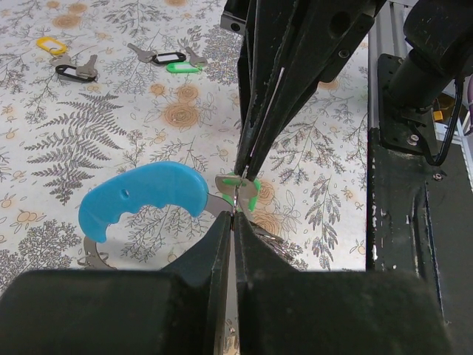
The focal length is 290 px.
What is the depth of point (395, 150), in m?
0.36
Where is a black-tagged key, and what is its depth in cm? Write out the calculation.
Pixel: (174, 57)
Edge pixels: (153, 60), (185, 55)
Size in the image = √((185 − 153)² + (60 − 55)²) = 32 px
True size ≈ 4.7 cm
Depth = focal length × true size / size in the image = 290 × 4.7 / 32 = 42.6 cm
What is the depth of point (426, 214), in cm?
30.9
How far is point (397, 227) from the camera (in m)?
0.30
